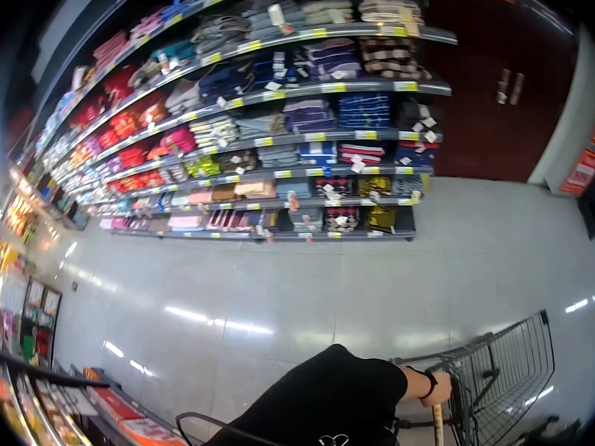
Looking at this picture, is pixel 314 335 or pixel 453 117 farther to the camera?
pixel 453 117

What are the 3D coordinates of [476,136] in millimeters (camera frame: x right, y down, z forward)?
(1729, -844, 1611)

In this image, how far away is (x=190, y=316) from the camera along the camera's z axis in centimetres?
169.5

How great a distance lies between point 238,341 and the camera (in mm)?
1515

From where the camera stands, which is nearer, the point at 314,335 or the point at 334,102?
the point at 334,102

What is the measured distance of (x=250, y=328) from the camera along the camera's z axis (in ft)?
5.234

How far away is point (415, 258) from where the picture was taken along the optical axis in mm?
1465

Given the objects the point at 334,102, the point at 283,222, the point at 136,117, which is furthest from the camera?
the point at 283,222

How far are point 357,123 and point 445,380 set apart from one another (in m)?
0.949

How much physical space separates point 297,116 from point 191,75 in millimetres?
591

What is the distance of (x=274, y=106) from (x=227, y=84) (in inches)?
11.05

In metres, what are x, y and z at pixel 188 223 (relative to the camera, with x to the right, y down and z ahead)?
(-0.942, -0.002, 1.838)

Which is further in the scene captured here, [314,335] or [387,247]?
[387,247]

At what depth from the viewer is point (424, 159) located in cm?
94.7

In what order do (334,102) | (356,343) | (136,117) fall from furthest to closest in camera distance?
(356,343) → (136,117) → (334,102)

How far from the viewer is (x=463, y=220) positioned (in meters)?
1.131

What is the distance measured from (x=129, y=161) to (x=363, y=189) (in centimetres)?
154.5

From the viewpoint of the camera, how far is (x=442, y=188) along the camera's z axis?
129.9cm

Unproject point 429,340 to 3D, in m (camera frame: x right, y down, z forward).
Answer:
(0.888, 0.789, 1.208)

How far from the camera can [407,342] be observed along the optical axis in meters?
1.258

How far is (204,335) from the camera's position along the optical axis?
156.5 centimetres

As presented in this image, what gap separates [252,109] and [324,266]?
3.940ft

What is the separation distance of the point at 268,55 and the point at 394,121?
572 millimetres
